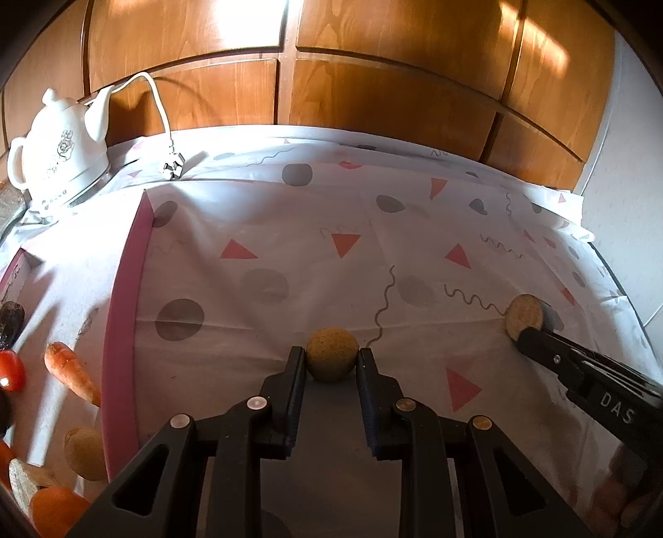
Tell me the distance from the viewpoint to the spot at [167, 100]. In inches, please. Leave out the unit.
10.2
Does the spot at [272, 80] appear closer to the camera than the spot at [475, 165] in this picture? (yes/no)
yes
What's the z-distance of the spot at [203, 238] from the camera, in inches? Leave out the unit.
6.8
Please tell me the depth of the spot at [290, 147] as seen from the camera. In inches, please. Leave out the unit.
12.1
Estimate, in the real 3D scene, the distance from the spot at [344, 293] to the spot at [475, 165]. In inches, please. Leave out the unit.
16.1
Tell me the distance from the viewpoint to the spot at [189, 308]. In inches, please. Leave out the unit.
5.2
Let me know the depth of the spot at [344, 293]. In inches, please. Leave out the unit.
6.3
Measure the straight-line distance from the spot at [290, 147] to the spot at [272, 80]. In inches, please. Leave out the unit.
5.0
